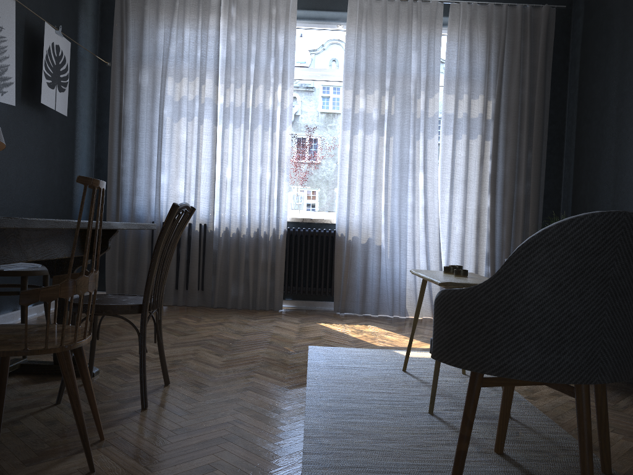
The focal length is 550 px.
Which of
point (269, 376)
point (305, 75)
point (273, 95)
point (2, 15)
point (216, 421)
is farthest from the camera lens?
point (305, 75)

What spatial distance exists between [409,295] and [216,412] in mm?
2960

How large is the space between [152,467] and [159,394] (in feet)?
2.37

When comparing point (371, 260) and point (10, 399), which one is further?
point (371, 260)

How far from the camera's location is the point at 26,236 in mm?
1985

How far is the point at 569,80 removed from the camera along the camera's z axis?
4986mm

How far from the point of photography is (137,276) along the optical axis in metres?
4.86

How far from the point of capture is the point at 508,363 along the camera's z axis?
4.79 ft

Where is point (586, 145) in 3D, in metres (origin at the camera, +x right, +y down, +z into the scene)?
(2.28, -0.85, 4.62)

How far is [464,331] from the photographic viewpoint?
153cm

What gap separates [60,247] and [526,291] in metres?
1.81

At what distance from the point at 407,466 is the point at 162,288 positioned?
4.16ft

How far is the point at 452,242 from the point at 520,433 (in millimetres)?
2898

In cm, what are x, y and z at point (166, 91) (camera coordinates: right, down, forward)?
(-133, -137, 485)

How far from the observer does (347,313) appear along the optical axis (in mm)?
4877

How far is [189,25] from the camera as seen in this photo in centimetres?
482

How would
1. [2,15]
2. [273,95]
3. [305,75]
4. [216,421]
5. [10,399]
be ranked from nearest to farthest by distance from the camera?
[216,421]
[10,399]
[2,15]
[273,95]
[305,75]

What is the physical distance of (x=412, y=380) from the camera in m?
2.72

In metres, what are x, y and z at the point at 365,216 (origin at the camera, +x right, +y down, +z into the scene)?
(0.43, -0.26, 4.81)

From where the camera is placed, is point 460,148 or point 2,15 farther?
point 460,148

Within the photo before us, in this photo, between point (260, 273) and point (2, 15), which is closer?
point (2, 15)

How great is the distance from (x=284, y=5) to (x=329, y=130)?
1157 millimetres

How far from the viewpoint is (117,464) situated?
164 centimetres
